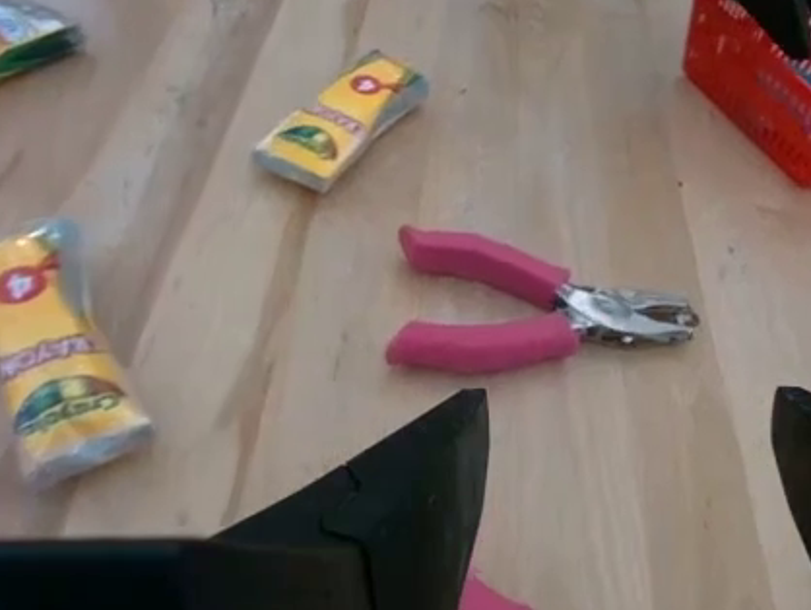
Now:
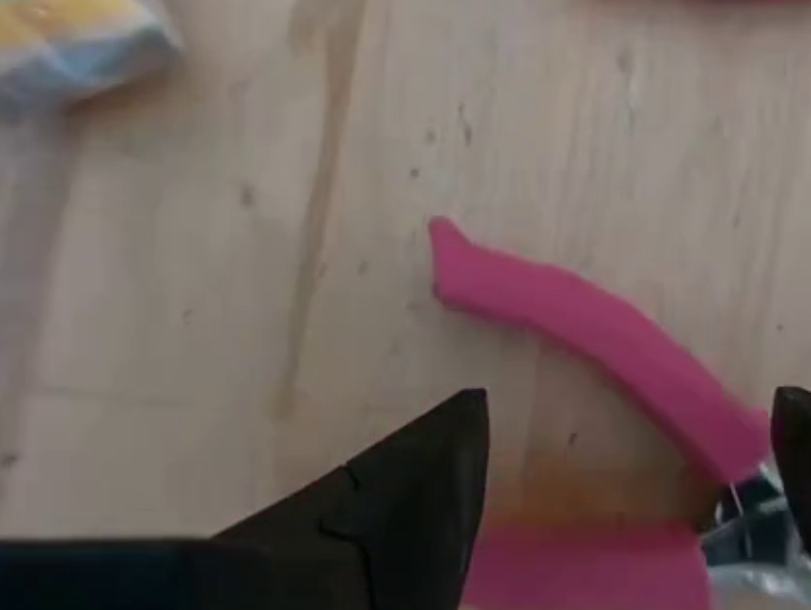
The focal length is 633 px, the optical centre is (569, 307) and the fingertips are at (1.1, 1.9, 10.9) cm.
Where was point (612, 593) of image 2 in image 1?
out of view
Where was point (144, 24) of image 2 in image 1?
[143, 423]
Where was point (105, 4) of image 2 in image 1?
[123, 416]
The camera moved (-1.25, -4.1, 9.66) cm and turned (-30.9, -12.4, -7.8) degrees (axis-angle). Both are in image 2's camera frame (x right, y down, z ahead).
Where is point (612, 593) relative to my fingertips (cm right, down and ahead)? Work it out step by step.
Same point in image 1: out of view, so can't triangulate
Depth by eye ~ 11.5 cm
Right of the camera = (x - centre x) * depth / focal length = (612 - 569) * 11.5 / 633 = 0.8 cm
Down from the camera = (y - centre y) * depth / focal length = (593 - 307) * 11.5 / 633 = 5.2 cm
From the fingertips = (right, down, depth) - fingertips = (0.8, 5.2, 11.5) - (1.1, 1.9, 10.9) = (-0.3, 3.3, 0.6) cm
Is that point where the fingertips would close? no
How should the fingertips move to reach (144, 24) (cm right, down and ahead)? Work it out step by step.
Same point in image 1: (143, 423)
Lens distortion: small
Corrected for the turn = (143, 423) rotated by (30.9, 12.4, 7.8) degrees = (311, 27)
Parallax in x = 311 - 144 = 167 px
Pixels from centre = 311 - 569 = -258 px
Depth = (focal length * move right - pixels from centre * move ahead) / parallax = (633 * (-1.25) - (-258) * 9.66) / 167 = (-791.25 - (-2492.28)) / 167 = 1701.03 / 167 = 10.2 cm
Right of the camera ~ -7.0 cm
Down from the camera ~ -4.6 cm
From the fingertips = (right, down, depth) - fingertips = (-7.0, -4.6, 10.2) - (1.1, 1.9, 10.9) = (-8.1, -6.5, -0.7) cm
Is that point where the fingertips would close? no
